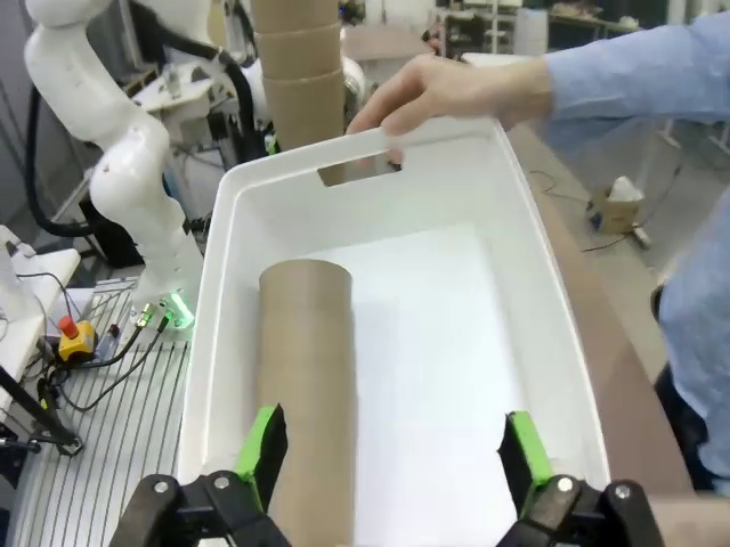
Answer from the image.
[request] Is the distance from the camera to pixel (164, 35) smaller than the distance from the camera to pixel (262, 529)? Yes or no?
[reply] No.
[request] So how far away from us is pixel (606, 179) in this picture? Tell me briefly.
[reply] Looks like 2.44 m.
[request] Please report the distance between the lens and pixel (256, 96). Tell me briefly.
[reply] Its depth is about 0.58 m.
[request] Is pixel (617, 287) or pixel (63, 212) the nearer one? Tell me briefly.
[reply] That's pixel (617, 287).
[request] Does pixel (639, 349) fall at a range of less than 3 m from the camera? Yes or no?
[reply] Yes.
